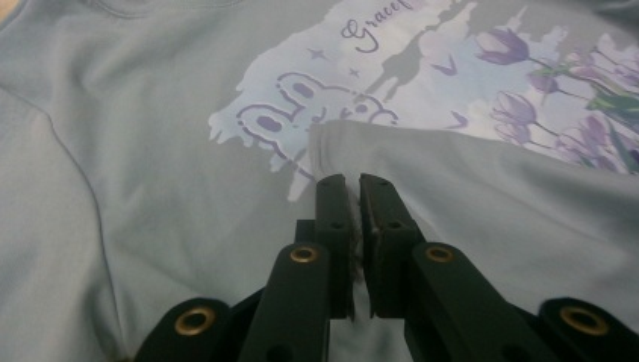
(1) How far is it from the surface at (183, 290) over to the surface at (456, 53)? Measure in centimeters. Just the number.
Solution: 19
(2) How far is it from the surface at (503, 265) over to the surface at (506, 176)? Measure in centimeters. Just the number.
Solution: 5
(3) How far is it from the surface at (406, 288) over to the surface at (62, 100)? Measure in centimeters. Just the number.
Solution: 18
